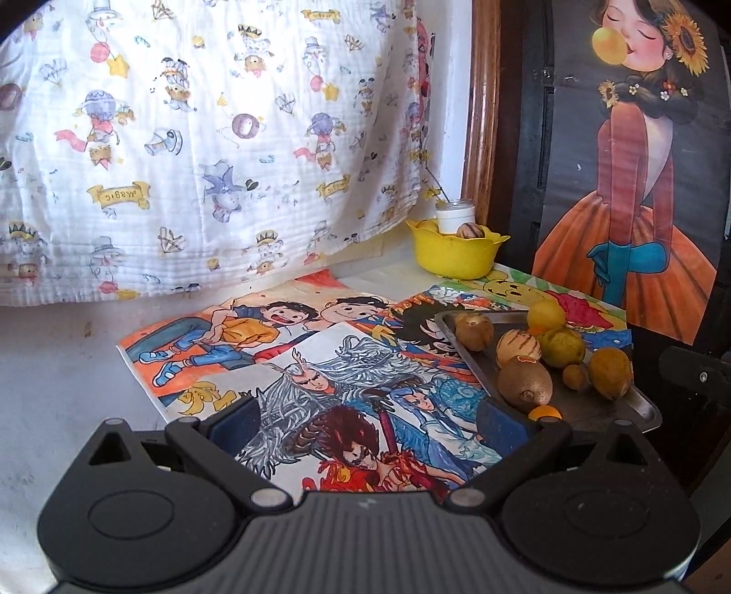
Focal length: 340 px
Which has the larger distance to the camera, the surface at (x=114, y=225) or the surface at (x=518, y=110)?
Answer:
the surface at (x=518, y=110)
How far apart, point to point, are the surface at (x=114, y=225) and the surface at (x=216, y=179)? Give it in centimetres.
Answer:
12.9 cm
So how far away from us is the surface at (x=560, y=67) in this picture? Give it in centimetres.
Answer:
66.0 cm
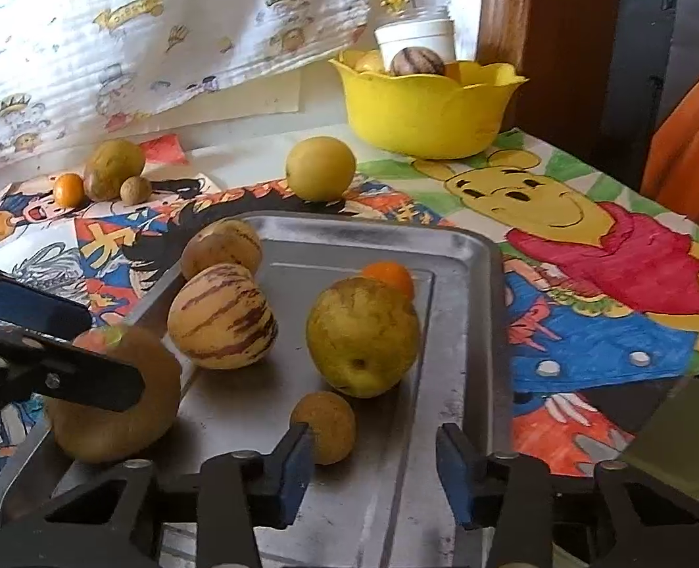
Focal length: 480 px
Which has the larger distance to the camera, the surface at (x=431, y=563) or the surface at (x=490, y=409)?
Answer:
the surface at (x=490, y=409)
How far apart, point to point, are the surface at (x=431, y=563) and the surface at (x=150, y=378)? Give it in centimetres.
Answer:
12.7 cm
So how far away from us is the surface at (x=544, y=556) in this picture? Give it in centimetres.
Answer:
5.7 cm
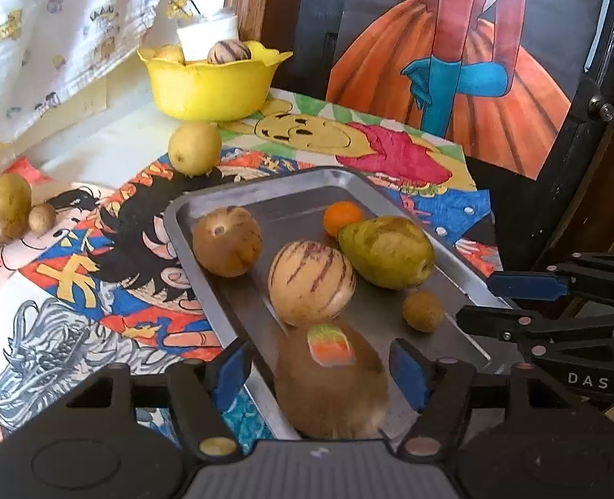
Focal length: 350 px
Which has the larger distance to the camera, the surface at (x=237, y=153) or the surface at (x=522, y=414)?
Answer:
the surface at (x=237, y=153)
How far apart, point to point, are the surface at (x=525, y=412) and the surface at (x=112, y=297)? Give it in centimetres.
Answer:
23.2 cm
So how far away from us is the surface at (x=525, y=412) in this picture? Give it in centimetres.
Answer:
6.0 cm
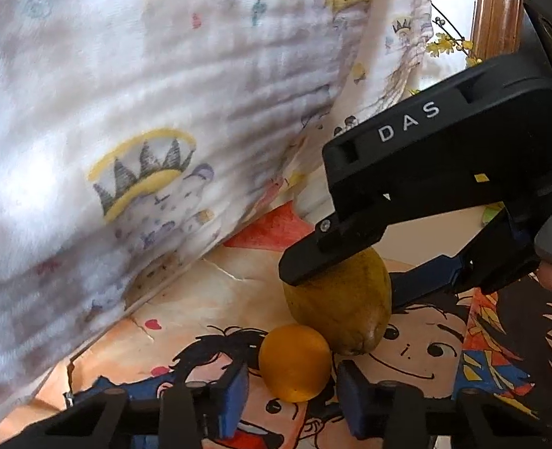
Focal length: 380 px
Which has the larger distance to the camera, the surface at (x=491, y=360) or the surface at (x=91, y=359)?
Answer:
the surface at (x=491, y=360)
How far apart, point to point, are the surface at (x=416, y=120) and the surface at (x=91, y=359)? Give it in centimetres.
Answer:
16.5 cm
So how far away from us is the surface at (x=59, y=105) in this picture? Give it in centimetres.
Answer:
6.7 cm
